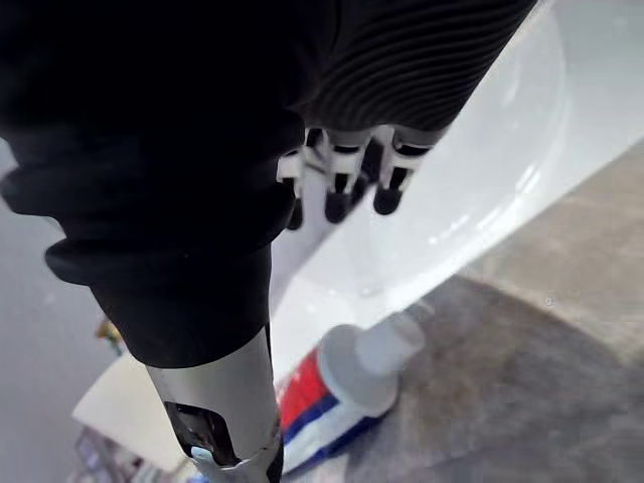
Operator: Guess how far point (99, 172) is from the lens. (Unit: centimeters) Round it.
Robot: 5 cm
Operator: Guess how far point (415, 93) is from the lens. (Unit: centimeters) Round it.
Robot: 7 cm
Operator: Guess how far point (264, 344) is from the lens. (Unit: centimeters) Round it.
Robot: 9 cm
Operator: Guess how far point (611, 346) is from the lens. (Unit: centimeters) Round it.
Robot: 12 cm
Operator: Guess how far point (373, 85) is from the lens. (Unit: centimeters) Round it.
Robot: 7 cm
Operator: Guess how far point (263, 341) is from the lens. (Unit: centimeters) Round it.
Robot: 8 cm
